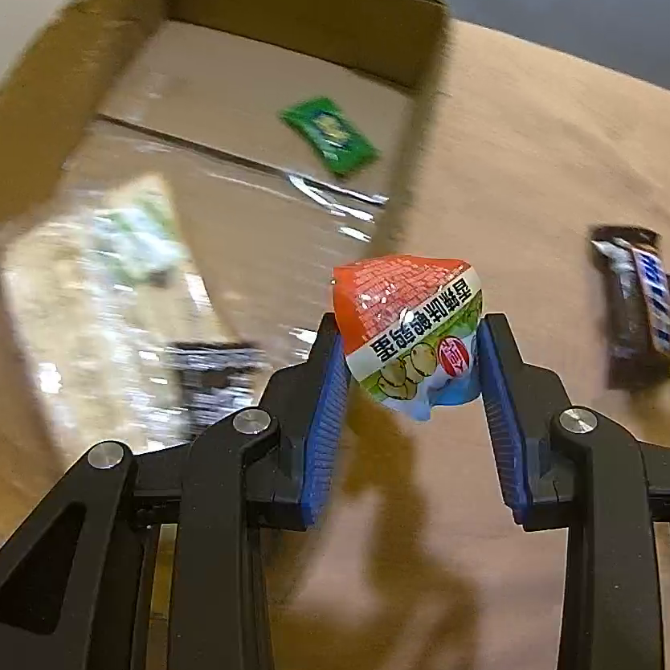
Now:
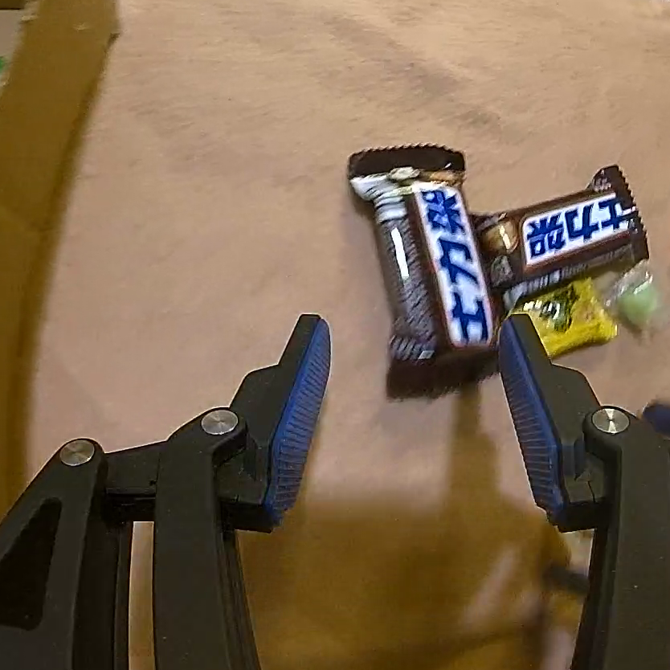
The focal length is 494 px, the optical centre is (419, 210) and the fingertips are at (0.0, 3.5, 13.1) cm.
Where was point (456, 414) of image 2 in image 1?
[643, 403]
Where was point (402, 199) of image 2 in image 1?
[628, 258]
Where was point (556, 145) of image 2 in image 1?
out of view
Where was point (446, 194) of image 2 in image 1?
[651, 258]
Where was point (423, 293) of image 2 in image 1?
[639, 318]
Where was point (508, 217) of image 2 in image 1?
out of view
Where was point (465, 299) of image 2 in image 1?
[662, 325]
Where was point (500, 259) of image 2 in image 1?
out of view
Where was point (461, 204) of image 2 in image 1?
[660, 266]
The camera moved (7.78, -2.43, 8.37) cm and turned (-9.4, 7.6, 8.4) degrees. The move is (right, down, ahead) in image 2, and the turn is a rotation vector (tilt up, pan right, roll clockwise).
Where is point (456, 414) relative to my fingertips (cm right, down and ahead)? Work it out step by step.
Match in image 1: (643, 403)
Lens distortion: too large to triangulate
Estimated depth ≈ 15.4 cm
Right of the camera ≈ 1.2 cm
Down from the camera ≈ 6.7 cm
Offset = (right, down, depth) - fingertips = (1.2, 6.7, 15.4) - (0.0, 3.5, 13.1) = (1.2, 3.2, 2.3) cm
Would closing now pinch that exact spot? no
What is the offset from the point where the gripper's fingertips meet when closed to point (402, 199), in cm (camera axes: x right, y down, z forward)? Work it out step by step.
Match in image 1: (628, 258)
Lens distortion: too large to triangulate
Estimated depth ≈ 15.6 cm
Right of the camera = (x - centre x) * depth / focal length = (402 - 419) * 15.6 / 494 = -0.5 cm
Down from the camera = (y - centre y) * depth / focal length = (199 - 210) * 15.6 / 494 = -0.3 cm
Offset = (right, down, depth) - fingertips = (-0.5, -0.3, 15.6) - (0.0, 3.5, 13.1) = (-0.5, -3.8, 2.5) cm
Would closing now pinch that exact spot? no
